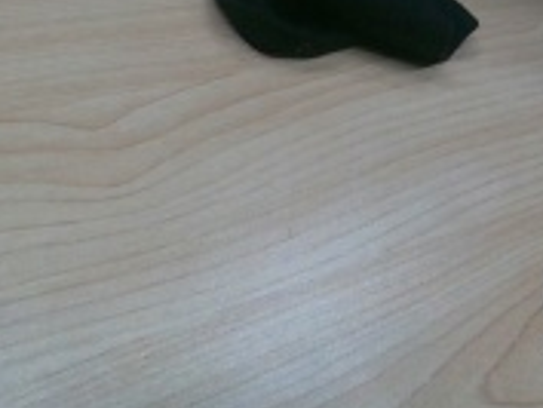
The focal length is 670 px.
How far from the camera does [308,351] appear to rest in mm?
164

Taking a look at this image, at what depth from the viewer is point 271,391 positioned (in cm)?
15.4

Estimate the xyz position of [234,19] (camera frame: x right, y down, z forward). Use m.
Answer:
(-0.015, -0.071, 0.253)

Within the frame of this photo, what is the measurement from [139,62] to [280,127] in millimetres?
55

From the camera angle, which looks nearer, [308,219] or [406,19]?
[308,219]

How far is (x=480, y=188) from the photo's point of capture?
224 mm

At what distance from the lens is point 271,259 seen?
0.595 feet

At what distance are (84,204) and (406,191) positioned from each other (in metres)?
0.10

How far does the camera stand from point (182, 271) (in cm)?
17.0

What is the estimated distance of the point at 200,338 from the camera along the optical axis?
0.519 feet

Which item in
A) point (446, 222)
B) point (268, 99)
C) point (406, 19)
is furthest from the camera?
point (406, 19)

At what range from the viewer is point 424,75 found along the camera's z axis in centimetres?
26.5

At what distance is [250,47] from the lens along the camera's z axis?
0.25 meters

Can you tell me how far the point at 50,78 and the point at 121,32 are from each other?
0.04 m

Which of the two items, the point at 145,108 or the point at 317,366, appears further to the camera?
the point at 145,108

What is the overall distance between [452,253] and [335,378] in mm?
60

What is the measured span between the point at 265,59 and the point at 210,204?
8.1 centimetres

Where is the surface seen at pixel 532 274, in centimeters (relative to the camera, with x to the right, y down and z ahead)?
(7.3, 2.0, 20.2)

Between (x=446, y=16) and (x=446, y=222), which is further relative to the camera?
(x=446, y=16)

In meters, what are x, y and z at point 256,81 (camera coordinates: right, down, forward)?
(-0.006, -0.044, 0.238)

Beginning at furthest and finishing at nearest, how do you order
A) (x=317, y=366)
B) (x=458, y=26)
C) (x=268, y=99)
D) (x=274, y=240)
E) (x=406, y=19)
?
(x=458, y=26), (x=406, y=19), (x=268, y=99), (x=274, y=240), (x=317, y=366)

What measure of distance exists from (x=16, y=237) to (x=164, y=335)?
46 mm

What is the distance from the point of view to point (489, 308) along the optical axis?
0.19 m
